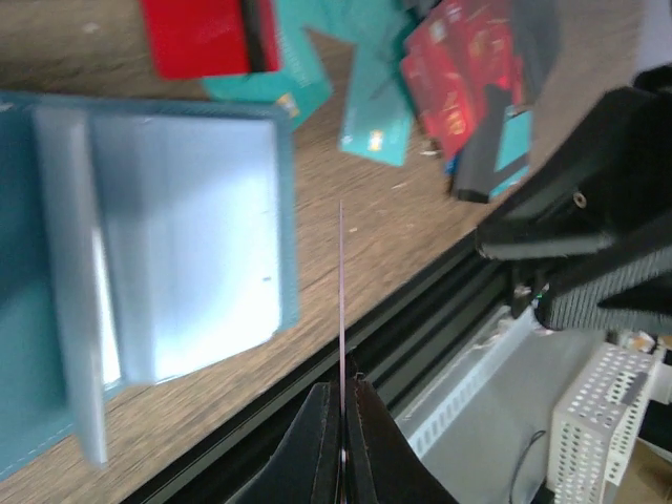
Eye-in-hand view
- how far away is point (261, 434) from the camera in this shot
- 219 millimeters
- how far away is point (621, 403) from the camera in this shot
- 588 millimeters
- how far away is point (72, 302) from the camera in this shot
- 115 millimeters
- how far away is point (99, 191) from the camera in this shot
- 129 millimeters
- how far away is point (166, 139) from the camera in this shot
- 138 millimeters
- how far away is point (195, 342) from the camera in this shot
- 162 millimeters
